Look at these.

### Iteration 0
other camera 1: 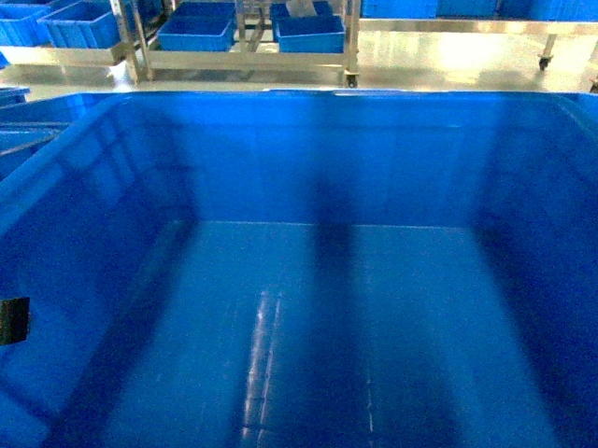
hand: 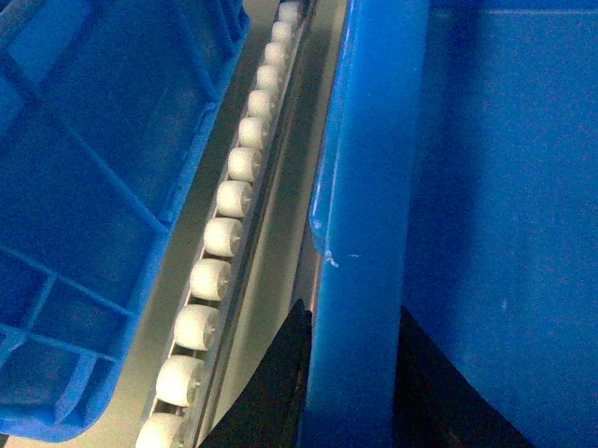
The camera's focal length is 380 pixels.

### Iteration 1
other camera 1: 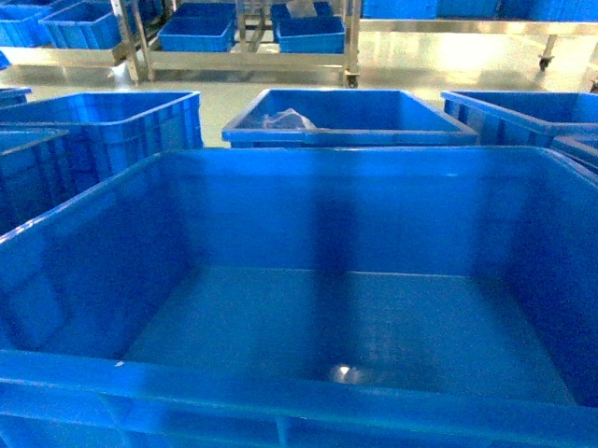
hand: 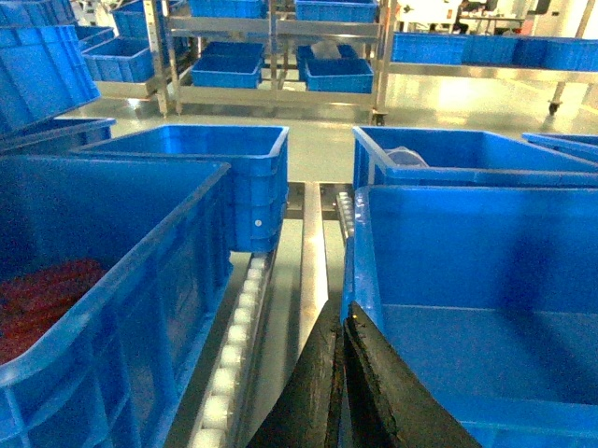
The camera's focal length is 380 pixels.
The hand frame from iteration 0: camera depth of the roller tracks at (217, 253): 0.29 m
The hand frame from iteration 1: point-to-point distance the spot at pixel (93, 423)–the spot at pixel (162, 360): 0.10 m
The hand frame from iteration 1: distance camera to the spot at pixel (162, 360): 0.31 m
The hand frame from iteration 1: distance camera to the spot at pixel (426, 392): 0.07 m
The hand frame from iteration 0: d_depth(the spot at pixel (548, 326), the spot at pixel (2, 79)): 0.06 m
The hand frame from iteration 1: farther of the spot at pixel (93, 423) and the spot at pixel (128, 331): the spot at pixel (128, 331)
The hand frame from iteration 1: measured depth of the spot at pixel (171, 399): 0.32 m
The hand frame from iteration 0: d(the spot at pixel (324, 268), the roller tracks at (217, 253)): 0.23 m
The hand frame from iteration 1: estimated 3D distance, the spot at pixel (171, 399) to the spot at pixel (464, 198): 0.36 m
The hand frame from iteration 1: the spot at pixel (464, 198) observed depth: 0.43 m
